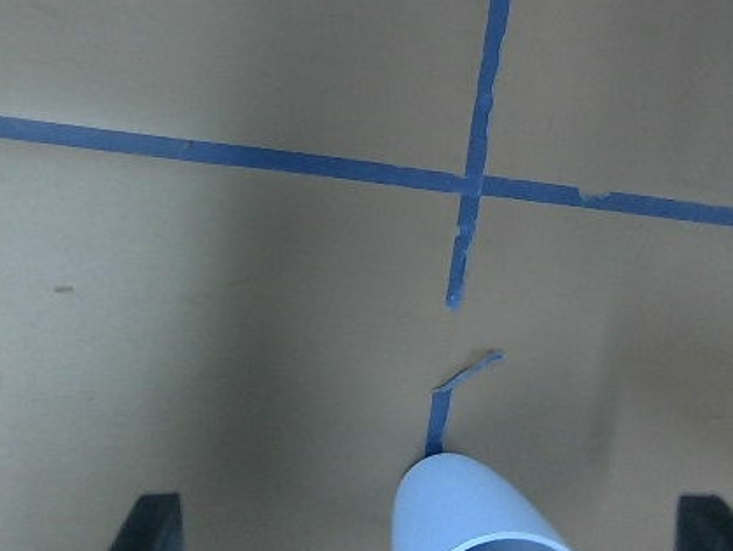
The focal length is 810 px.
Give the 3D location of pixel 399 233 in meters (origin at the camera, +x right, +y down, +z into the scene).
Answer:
(0.020, -0.025, 0.483)

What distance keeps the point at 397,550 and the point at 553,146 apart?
0.244 metres

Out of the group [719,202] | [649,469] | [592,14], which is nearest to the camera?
[592,14]

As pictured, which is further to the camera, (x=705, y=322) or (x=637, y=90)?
(x=705, y=322)

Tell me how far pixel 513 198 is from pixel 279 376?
0.178 meters

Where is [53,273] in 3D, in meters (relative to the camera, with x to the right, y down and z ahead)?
(-0.181, -0.001, 0.469)

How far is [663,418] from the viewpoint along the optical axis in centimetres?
52.3

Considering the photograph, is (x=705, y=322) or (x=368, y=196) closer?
(x=368, y=196)

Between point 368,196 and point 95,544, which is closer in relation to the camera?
point 368,196

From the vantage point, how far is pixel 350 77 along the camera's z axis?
46.1cm

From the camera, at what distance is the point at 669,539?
21.30 inches

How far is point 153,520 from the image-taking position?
13.7cm

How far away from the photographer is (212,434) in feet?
1.634

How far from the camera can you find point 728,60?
47.9 centimetres

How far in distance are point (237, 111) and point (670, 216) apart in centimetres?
26.9

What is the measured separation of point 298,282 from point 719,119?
273 millimetres

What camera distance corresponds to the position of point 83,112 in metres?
0.452

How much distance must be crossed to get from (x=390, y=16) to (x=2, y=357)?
30.1cm

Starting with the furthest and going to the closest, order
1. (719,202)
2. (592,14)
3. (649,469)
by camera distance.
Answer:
(649,469)
(719,202)
(592,14)

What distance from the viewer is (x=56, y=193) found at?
18.10 inches

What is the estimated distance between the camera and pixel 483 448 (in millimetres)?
517

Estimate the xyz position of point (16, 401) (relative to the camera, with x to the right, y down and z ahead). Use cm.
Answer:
(-20.7, 7.4, 48.3)

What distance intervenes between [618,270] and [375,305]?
0.151m
